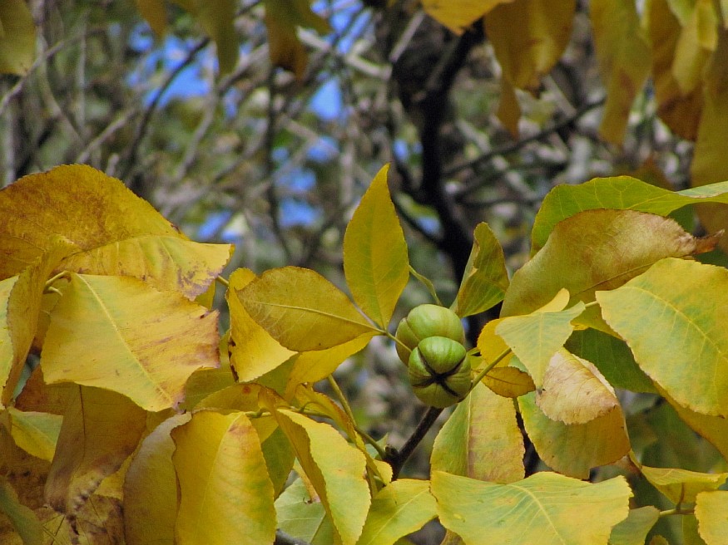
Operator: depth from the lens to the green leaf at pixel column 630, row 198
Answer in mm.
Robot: That's 612 mm.
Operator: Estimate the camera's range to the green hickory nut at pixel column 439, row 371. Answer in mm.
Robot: It's 611 mm away.
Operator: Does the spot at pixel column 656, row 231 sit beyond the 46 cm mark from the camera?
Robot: Yes
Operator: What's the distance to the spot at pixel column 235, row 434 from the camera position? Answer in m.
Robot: Maybe 0.58 m.
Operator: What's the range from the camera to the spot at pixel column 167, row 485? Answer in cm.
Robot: Depth: 58 cm.
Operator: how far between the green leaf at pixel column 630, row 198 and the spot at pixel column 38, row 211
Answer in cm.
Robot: I get 25 cm.
